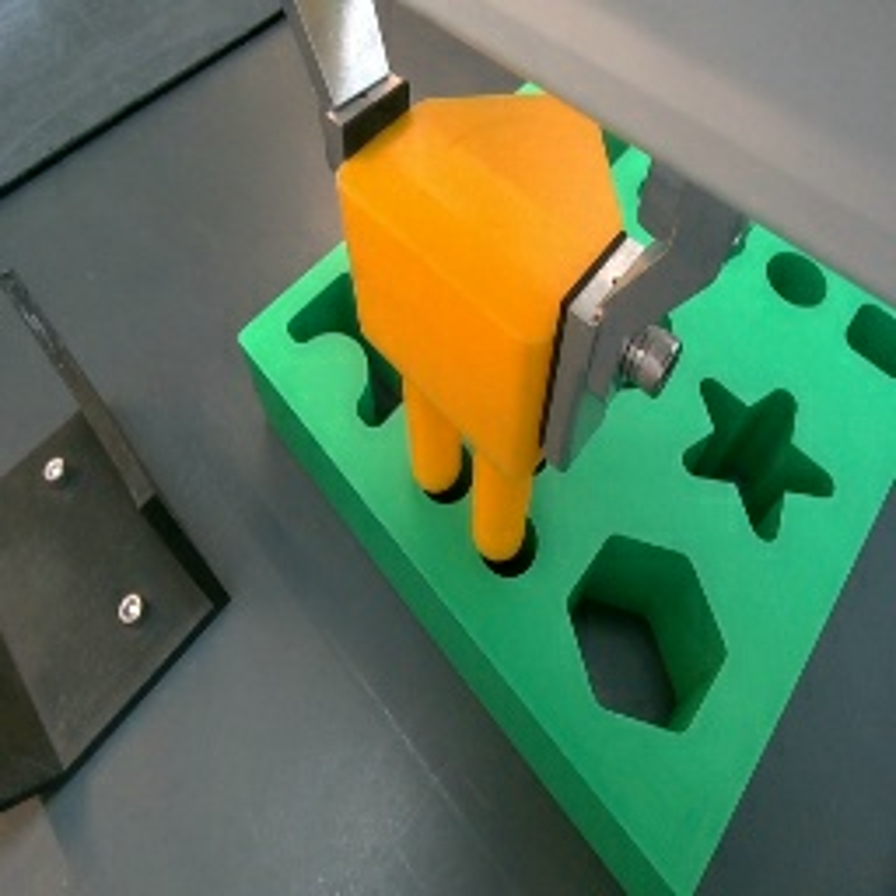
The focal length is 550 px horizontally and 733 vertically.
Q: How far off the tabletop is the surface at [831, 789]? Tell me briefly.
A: Its height is 0.000 metres.
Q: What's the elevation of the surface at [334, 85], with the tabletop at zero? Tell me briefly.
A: It's 0.158 metres up.
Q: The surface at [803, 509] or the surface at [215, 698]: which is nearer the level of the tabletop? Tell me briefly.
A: It's the surface at [215, 698].
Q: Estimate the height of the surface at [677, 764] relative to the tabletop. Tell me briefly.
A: Its height is 0.050 metres.
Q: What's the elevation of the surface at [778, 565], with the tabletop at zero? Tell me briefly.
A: Its height is 0.050 metres.
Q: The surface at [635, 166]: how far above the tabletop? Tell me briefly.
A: It's 0.049 metres up.
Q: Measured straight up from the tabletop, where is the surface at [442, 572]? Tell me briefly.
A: It's 0.049 metres up.
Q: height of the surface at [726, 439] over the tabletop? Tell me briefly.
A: It's 0.030 metres up.
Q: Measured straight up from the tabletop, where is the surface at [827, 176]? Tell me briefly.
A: Its height is 0.193 metres.
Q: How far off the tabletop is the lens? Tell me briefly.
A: The camera is at 0.233 metres.
